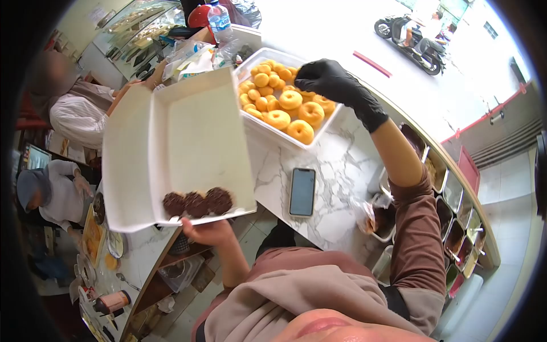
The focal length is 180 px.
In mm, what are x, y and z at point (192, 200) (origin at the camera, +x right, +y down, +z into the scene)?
(-157, 43, 286)

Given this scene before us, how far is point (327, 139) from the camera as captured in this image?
0.574 m

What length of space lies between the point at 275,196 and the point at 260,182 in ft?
0.218

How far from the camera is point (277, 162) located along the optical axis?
0.567 metres

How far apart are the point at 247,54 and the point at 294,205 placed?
2.184 ft

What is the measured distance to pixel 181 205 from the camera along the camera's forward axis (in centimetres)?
28.3

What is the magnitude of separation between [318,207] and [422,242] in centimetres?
36.4

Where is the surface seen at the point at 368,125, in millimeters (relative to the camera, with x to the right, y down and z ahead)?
(126, -72, 220)

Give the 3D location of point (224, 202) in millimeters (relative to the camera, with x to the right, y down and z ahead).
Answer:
(-97, 47, 295)

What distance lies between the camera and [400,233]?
0.229 meters

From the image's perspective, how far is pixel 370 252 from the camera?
51.0 centimetres

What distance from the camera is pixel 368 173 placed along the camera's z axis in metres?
0.554

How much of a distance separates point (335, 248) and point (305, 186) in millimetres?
223

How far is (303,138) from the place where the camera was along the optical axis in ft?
1.461

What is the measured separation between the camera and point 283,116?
47.2 cm

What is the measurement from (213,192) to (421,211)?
1.169 feet

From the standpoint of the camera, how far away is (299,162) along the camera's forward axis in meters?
0.563
